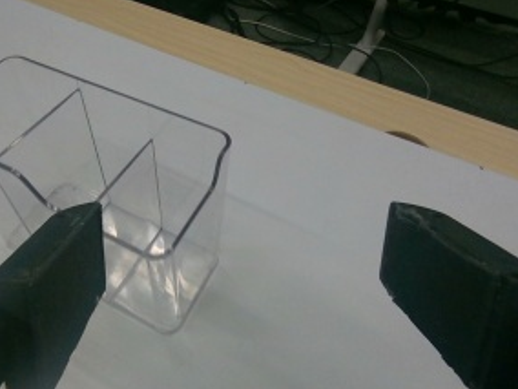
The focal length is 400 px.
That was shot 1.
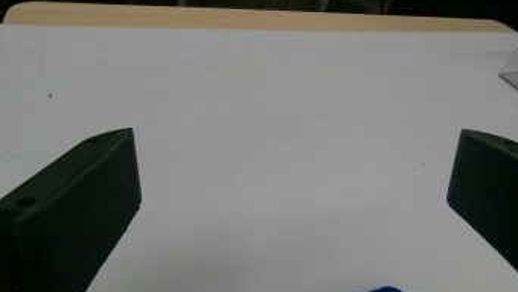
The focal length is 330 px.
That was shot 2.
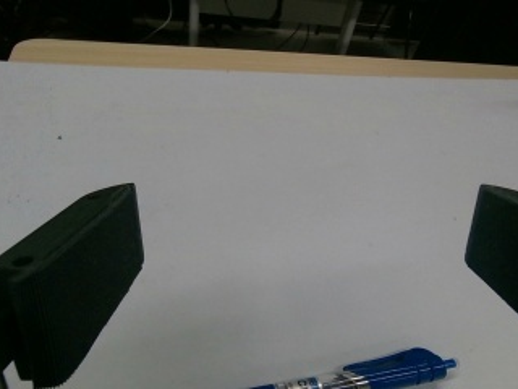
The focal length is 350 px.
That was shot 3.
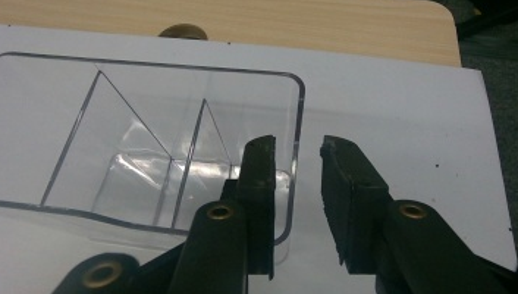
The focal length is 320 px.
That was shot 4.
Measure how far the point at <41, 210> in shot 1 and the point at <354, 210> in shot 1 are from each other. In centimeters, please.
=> Around 20.1 cm
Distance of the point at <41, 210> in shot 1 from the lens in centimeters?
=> Around 15.8 cm
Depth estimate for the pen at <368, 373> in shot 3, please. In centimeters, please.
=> Around 16.2 cm
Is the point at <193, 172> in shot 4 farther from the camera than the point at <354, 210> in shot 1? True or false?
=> False
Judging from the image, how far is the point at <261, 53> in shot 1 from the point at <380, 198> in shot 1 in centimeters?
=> Around 22.3 cm
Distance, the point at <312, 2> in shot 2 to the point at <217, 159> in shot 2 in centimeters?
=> Around 185.1 cm
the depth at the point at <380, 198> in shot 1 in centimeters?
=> Around 29.2 cm
